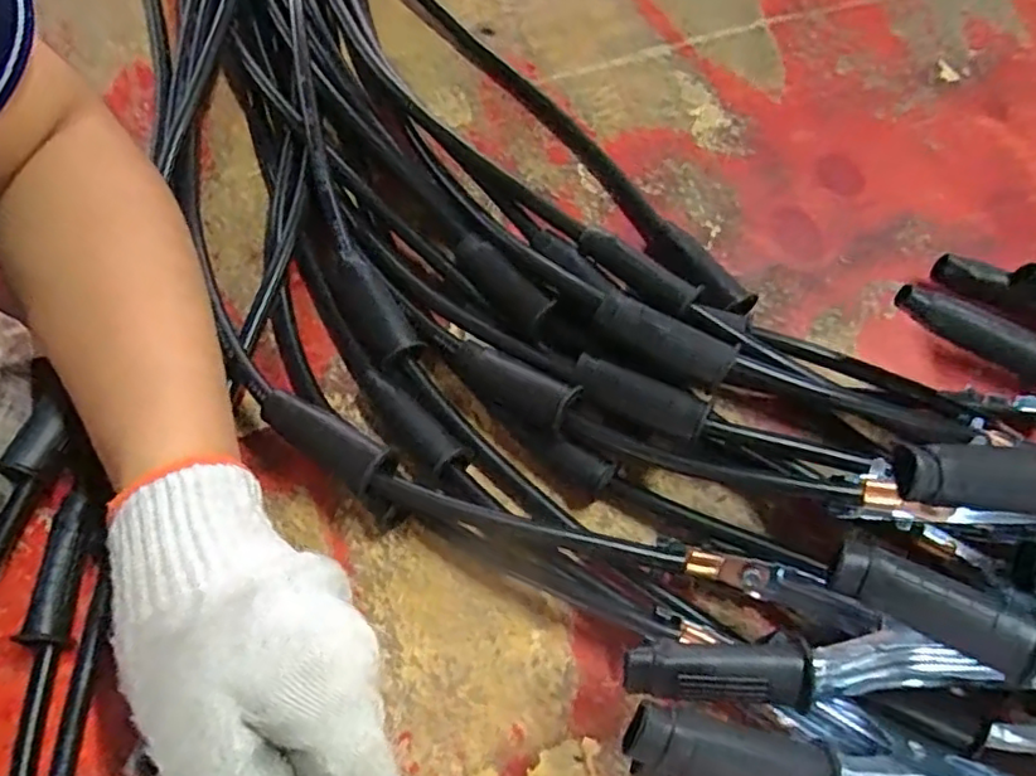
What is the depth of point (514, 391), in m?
0.312
